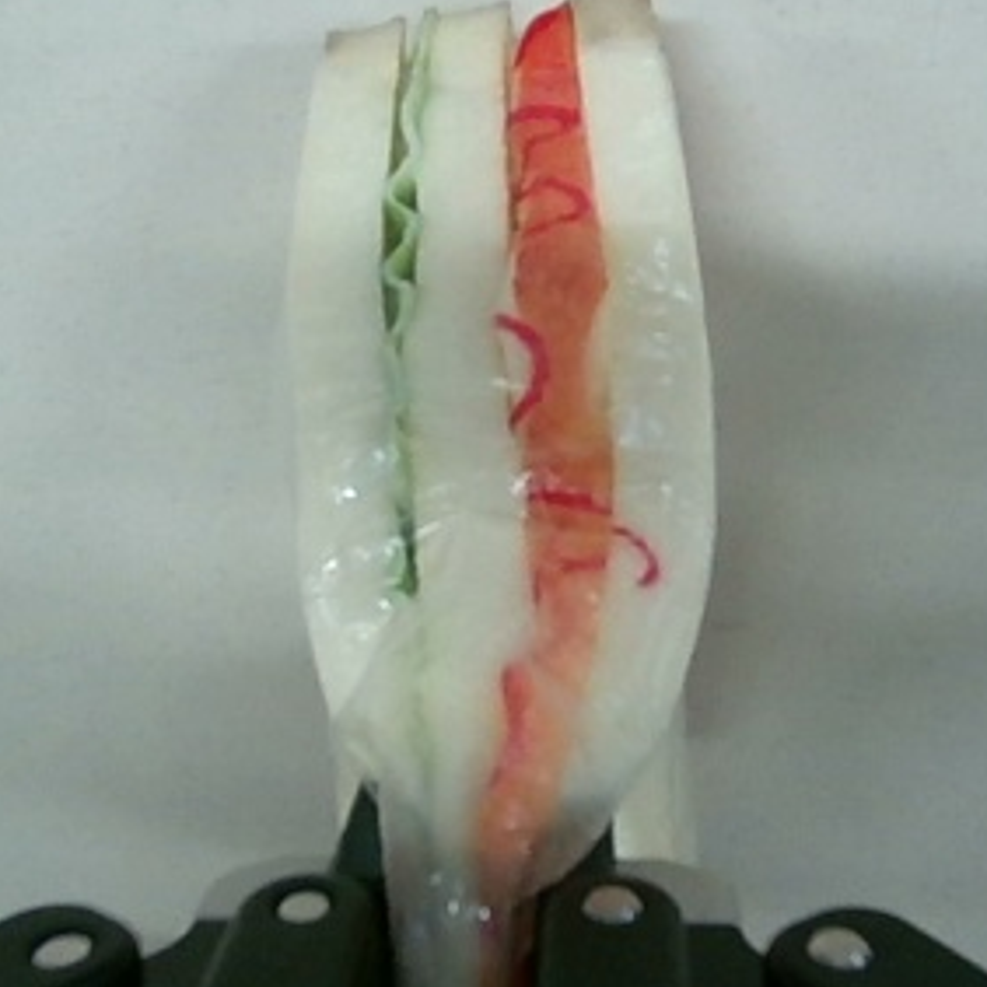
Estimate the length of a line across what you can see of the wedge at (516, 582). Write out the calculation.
Physical span ~ 4.1 cm
Endpoints: (303, 592), (712, 573)
Apparent span = sqrt((712 - 303)**2 + (592 - 573)**2) = 409 px
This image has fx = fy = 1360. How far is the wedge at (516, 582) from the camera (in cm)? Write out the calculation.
Distance from the camera = focal length * physical span / apparent span = 1360 * 4.1 / 409 = 13.6 cm
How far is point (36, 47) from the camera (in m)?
0.213
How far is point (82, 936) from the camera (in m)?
0.111
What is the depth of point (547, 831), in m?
0.125
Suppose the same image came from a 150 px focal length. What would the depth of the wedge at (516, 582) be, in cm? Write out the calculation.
Distance from the camera = focal length * physical span / apparent span = 150 * 4.1 / 409 = 1.5 cm
